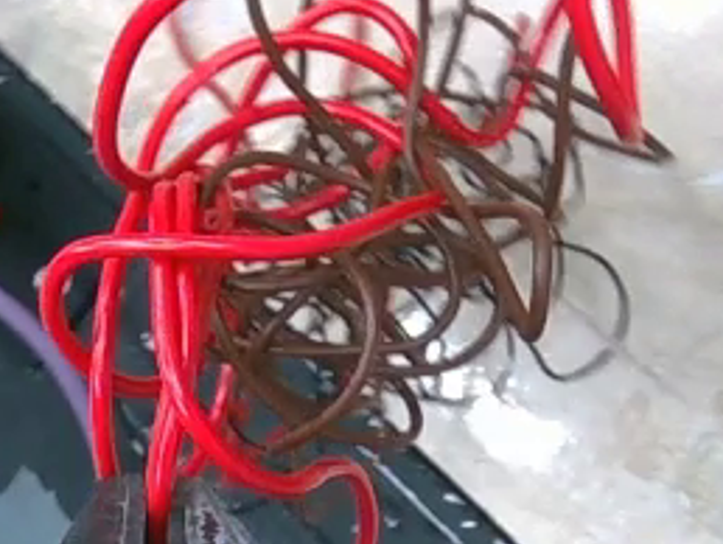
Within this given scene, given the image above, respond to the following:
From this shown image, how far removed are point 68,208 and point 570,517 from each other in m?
0.213

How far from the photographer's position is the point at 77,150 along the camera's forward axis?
0.421 meters

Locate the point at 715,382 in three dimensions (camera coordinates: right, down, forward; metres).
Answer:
(0.094, 0.031, 0.315)

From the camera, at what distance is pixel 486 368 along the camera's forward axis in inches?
13.51

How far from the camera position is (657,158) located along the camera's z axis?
13.04 inches

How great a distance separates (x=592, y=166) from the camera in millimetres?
339

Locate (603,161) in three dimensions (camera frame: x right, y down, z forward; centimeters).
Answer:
(6.8, -3.1, 33.8)

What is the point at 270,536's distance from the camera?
0.361 metres

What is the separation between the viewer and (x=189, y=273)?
13.8 cm

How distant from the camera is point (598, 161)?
33.8cm

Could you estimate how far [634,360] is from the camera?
1.067ft

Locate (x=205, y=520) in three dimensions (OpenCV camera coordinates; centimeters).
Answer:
(-1.7, 2.7, 11.9)

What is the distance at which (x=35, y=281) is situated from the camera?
1.333 feet
